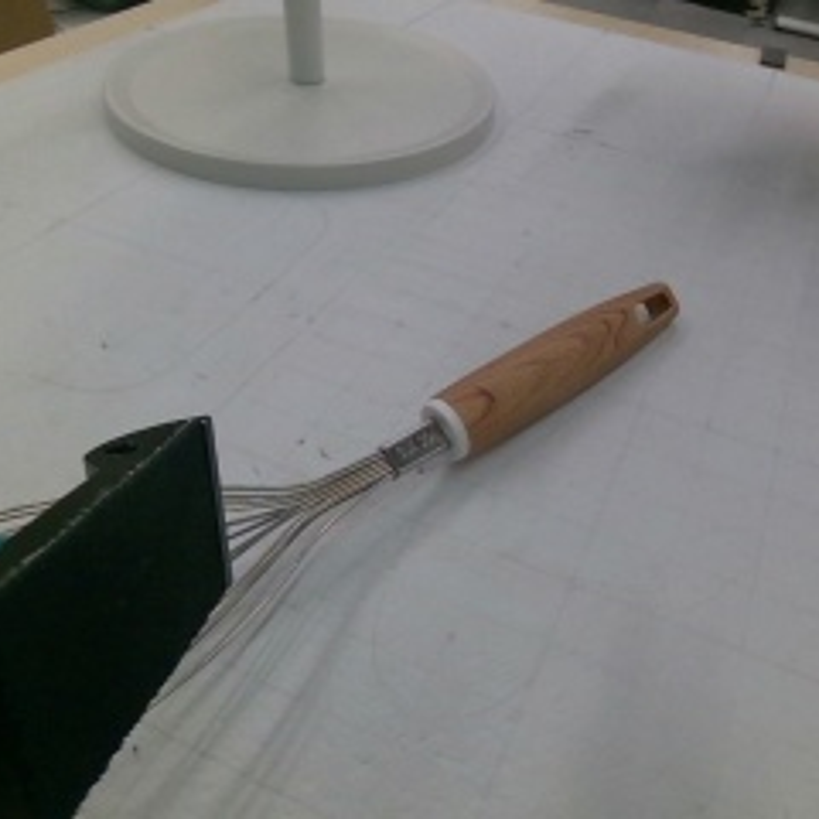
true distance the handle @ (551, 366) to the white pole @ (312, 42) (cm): 26.4
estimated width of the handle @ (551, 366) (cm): 2.3
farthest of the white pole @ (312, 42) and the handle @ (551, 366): white pole
